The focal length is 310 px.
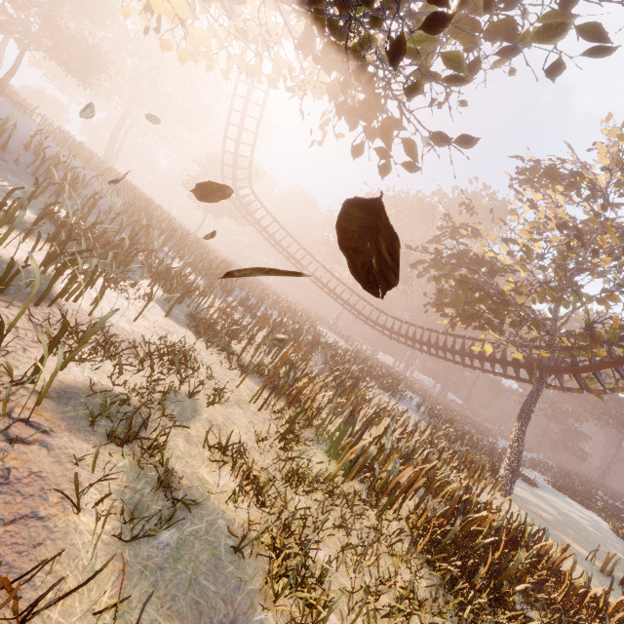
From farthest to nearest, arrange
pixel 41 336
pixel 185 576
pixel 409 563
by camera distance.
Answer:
pixel 409 563 > pixel 41 336 > pixel 185 576

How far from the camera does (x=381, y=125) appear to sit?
6.06m

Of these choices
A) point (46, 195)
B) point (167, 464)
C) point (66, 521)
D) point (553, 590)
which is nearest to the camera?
point (66, 521)

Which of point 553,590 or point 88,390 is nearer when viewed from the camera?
point 88,390

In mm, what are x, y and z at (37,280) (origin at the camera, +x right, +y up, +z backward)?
(-3553, 410, -4039)

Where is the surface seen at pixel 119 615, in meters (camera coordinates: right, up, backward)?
(-1.39, -2.19, -2.25)

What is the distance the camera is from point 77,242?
27.4 ft

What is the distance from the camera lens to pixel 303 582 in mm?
3285

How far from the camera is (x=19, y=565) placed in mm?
2145

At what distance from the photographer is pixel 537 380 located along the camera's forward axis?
17188mm

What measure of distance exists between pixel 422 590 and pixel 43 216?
9.93 m

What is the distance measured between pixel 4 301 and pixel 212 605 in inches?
190

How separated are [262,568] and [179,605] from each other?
107 cm

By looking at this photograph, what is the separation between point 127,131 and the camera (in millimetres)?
43875

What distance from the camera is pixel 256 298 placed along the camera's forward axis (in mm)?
25250

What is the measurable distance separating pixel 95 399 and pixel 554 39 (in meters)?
7.36

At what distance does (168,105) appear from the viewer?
3662 cm

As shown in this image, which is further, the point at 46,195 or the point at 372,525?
the point at 46,195

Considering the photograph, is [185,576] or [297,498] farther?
[297,498]

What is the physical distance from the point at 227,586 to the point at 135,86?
49.4 m

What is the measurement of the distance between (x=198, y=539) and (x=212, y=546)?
0.53 feet

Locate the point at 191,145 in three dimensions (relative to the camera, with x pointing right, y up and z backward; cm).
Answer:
(-1957, 2702, -5072)

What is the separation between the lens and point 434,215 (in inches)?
1825
